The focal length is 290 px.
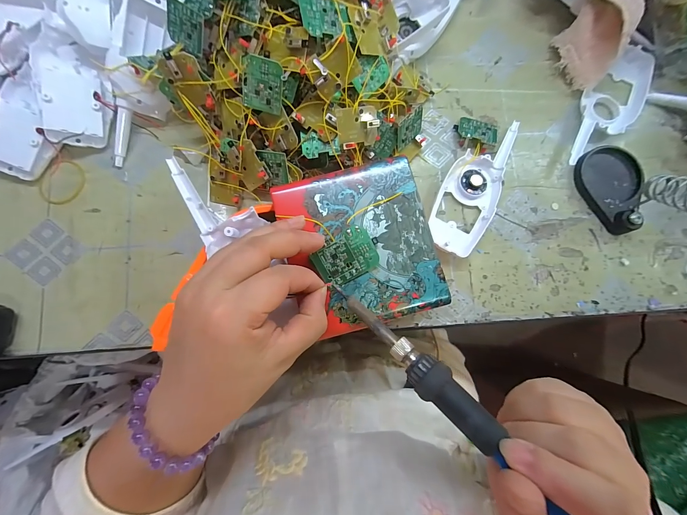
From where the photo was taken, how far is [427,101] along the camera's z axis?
1.078ft

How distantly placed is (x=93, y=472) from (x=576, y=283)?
17.39 inches

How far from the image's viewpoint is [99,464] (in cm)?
20.6

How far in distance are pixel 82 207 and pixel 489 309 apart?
1.423 feet

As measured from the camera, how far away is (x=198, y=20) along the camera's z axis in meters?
0.253

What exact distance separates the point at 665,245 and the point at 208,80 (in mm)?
491

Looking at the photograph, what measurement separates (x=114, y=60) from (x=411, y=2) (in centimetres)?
30.5

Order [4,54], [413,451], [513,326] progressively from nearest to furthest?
[413,451]
[4,54]
[513,326]

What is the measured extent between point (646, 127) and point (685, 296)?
191 millimetres

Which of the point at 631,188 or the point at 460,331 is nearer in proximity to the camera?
the point at 631,188

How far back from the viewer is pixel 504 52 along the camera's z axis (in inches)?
13.37

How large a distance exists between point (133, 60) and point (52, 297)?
0.798ft

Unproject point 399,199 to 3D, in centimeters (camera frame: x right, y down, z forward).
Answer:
(4.2, -4.3, 21.7)

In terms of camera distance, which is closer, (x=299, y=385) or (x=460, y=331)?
(x=299, y=385)

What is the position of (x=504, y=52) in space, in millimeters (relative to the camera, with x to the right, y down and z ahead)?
(187, -238, 340)

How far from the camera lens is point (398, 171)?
0.723 feet

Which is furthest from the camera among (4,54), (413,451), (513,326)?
(513,326)

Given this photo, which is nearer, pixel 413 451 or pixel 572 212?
pixel 413 451

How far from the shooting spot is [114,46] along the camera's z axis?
10.91 inches

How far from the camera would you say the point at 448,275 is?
11.95 inches

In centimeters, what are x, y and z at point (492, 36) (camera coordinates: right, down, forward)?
(17.5, -25.9, 34.3)

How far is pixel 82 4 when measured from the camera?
0.276 m

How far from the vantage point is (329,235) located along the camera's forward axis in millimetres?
210
